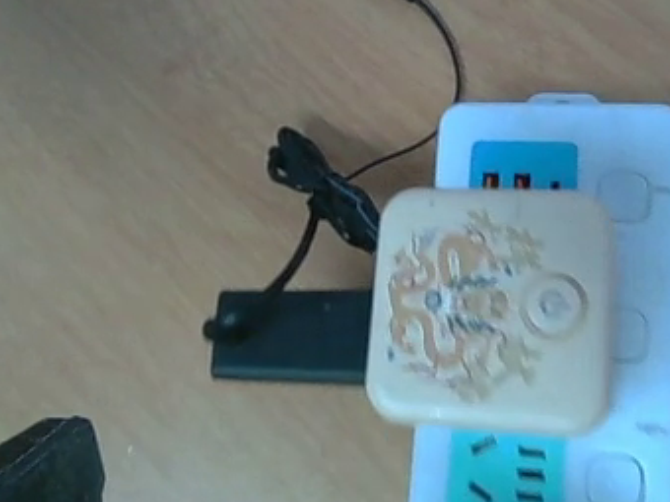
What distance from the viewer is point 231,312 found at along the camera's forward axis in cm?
22.6

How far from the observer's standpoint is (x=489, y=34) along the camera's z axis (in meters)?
0.28

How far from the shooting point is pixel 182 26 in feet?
1.06

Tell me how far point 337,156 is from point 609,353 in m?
0.15

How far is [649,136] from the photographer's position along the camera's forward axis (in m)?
0.23

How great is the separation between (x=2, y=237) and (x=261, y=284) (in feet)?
0.39

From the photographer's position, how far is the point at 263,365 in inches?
8.56

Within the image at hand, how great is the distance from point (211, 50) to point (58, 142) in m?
0.08

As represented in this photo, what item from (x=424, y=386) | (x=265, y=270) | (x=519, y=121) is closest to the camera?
(x=424, y=386)

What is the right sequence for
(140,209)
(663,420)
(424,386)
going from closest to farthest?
(424,386) → (663,420) → (140,209)

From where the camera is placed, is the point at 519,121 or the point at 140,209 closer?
the point at 519,121

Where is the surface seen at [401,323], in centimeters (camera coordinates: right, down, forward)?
(1.6, 1.7, 18.4)

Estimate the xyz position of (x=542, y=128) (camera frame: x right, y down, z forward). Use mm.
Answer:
(66, -39, 240)

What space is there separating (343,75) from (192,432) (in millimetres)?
144

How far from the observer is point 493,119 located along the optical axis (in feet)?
0.80

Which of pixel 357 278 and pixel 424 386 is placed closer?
pixel 424 386

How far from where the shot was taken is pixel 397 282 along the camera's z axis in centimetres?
18.7

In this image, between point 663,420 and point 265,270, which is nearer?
point 663,420

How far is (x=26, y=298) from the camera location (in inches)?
12.81

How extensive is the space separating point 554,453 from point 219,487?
0.12 metres

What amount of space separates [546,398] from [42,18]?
0.931 ft

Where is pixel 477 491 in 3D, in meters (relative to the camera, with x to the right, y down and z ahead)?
(0.042, 0.070, 0.229)

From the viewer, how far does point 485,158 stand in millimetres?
244
